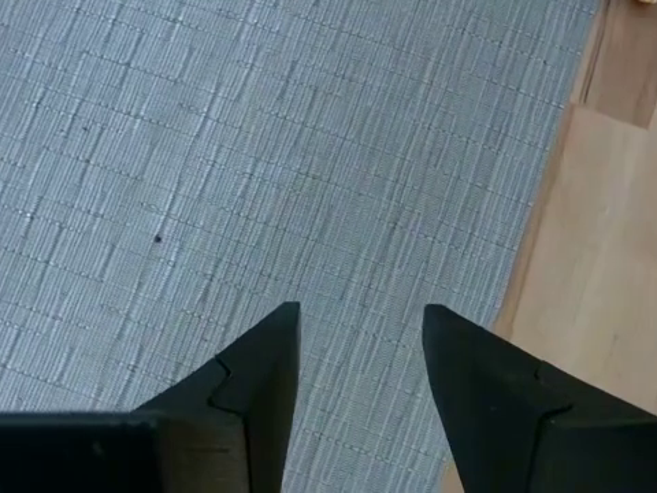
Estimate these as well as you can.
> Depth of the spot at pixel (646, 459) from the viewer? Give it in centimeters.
around 4.4 centimeters
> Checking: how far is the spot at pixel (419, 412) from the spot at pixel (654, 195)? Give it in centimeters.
around 16.6 centimeters
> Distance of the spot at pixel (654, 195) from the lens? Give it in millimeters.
around 228 millimeters
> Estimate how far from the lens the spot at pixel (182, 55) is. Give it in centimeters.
around 23.2 centimeters
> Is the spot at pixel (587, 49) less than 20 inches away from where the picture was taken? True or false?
true
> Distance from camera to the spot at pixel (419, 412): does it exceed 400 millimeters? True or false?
false
